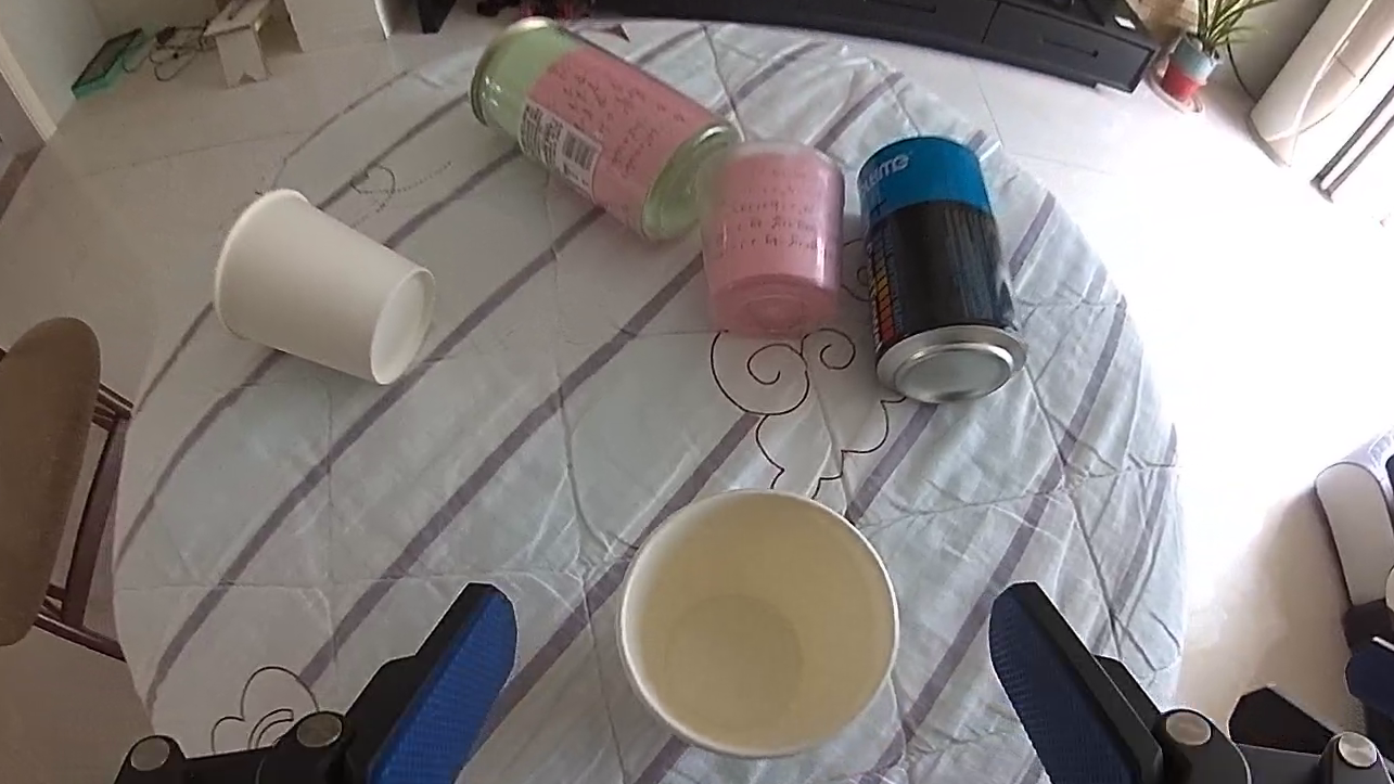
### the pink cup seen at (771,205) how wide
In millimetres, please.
approx. 58 mm

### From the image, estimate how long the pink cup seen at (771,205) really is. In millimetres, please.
approx. 83 mm

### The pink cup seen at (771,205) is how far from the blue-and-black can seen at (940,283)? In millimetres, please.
approx. 75 mm

